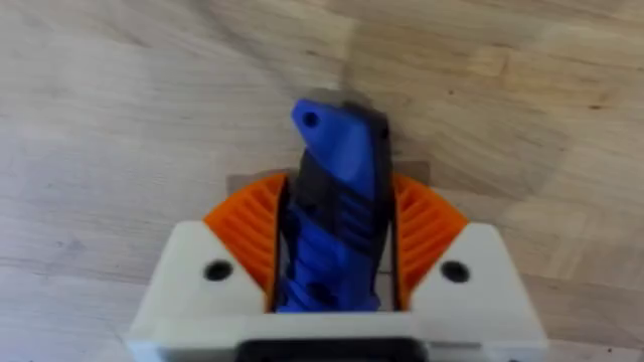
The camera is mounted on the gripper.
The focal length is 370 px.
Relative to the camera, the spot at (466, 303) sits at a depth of 10.7 centimetres.
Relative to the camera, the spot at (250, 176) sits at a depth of 19.8 centimetres.
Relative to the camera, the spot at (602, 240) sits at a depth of 21.2 centimetres.
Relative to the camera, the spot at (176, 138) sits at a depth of 19.1 centimetres.
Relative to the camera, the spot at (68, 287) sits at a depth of 21.7 centimetres.
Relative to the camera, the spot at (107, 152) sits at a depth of 19.3 centimetres.
